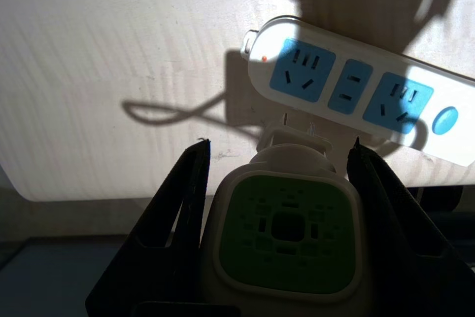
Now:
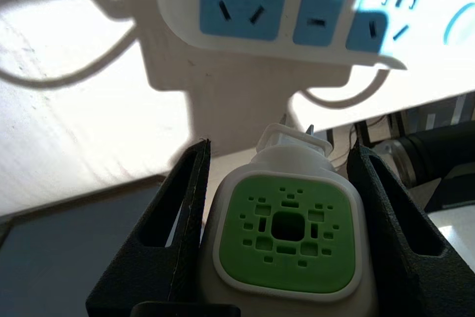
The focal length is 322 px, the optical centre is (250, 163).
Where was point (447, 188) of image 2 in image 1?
hidden
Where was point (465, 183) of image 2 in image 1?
hidden
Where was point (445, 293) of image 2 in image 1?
on the gripper
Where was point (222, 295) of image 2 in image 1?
on the gripper
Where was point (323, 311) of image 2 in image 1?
on the gripper
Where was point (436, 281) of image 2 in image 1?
on the gripper
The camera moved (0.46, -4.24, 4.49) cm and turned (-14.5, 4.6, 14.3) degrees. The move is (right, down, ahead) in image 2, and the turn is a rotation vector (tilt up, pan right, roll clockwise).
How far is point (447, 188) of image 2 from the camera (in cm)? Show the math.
In image 1: hidden, so can't triangulate
Depth by eye ≈ 37.5 cm
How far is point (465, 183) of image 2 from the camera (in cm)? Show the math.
In image 1: hidden, so can't triangulate
Depth by eye ≈ 37.4 cm
